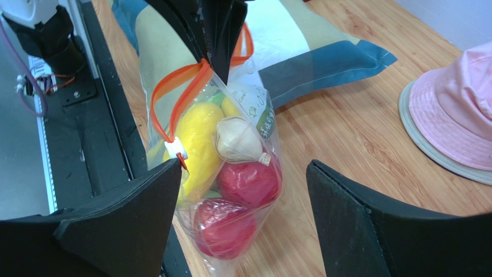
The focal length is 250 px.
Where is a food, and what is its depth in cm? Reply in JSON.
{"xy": [202, 116], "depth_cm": 23.2}
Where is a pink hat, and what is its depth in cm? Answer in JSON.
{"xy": [446, 98], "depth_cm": 39.3}
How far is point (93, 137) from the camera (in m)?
0.458
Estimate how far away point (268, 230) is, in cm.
37.9
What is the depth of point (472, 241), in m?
0.044
